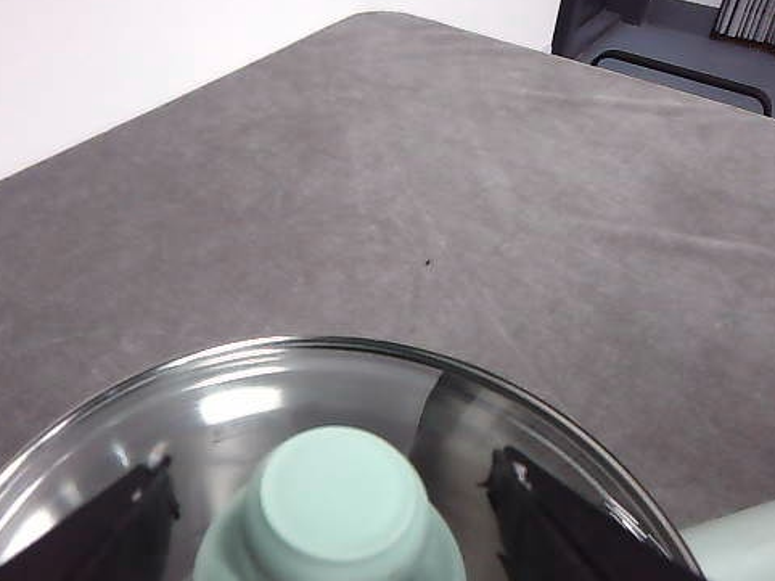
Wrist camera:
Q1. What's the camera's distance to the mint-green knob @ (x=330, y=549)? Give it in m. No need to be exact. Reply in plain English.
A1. The mint-green knob @ (x=330, y=549) appears at a camera distance of 0.11 meters.

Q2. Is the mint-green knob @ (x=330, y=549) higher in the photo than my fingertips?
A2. No.

